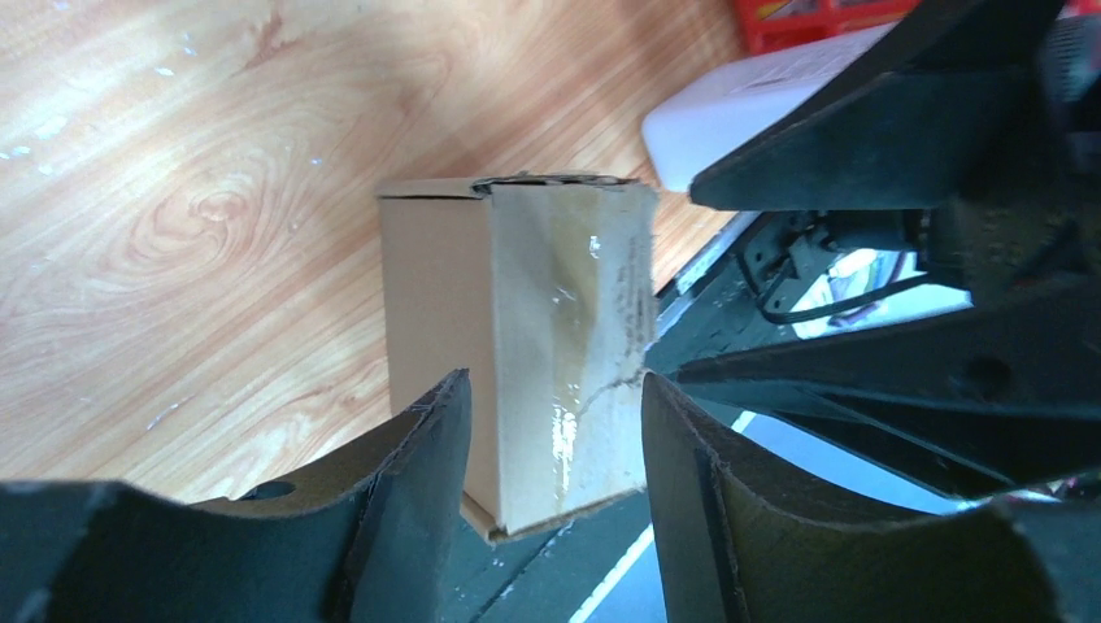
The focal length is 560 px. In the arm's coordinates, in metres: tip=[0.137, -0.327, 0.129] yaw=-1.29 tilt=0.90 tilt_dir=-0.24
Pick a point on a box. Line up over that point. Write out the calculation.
Box: at (517, 292)
Where the gripper would land: (517, 366)
Gap right in the image: about -0.001 m
Gap up in the image: about 0.022 m
Image right, in the arm's axes = (cos(yaw), sin(yaw)) = (cos(-1.29), sin(-1.29)) = (0.277, -0.961)
Image up, in the arm's axes = (-sin(yaw), cos(yaw)) = (0.961, 0.277)
Move = gap right * image right + gap up * image up = -0.001 * (0.277, -0.961) + 0.022 * (0.961, 0.277) = (0.021, 0.007) m
Goal = tip + move = (0.137, -0.327) + (0.021, 0.007) = (0.158, -0.320) m
Distance to move = sqrt(0.021^2 + 0.007^2) = 0.022 m
Already lined up (within 0.02 m)? 0.022 >= 0.02, so no
